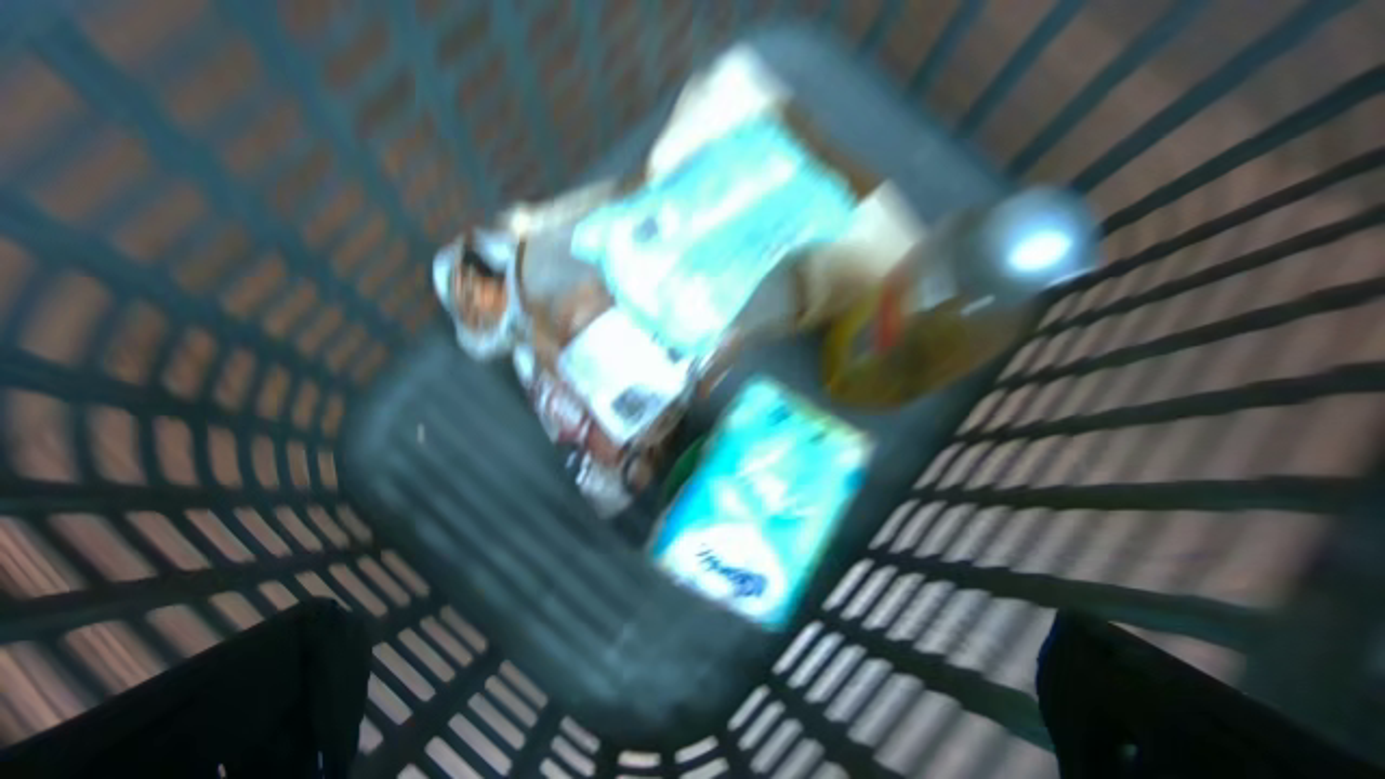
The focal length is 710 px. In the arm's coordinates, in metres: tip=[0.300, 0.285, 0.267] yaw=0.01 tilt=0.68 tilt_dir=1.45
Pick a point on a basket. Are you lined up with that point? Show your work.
Basket: pixel (271, 455)
Going straight down, the gripper lands at: (637, 570)
Offset right in the picture: about -0.146 m
Offset up in the picture: about 0.044 m
Picture right, in the arm's axes = (cos(yaw), sin(yaw)) = (cos(0.01), sin(0.01)) = (1.000, 0.010)
Picture up, in the arm's axes = (-sin(yaw), cos(yaw)) = (-0.010, 1.000)
Move = offset right * picture right + offset up * picture up = -0.146 * (1.000, 0.010) + 0.044 * (-0.010, 1.000) = (-0.146, 0.043) m
Target = tip + move = (0.300, 0.285) + (-0.146, 0.043) = (0.154, 0.328) m
Distance to move = sqrt((-0.146)^2 + 0.043^2) = 0.152 m
Lined up (within 0.02 m)? 0.152 >= 0.02, so no
